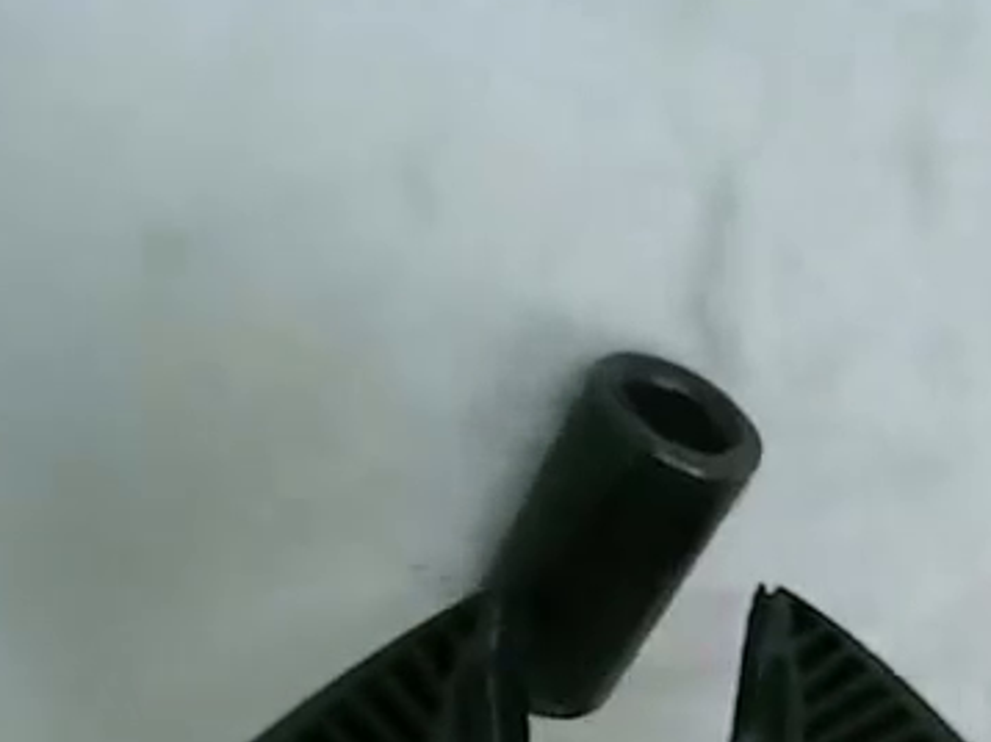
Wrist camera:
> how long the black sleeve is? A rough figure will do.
4 cm.
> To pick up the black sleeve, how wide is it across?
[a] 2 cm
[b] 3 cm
a
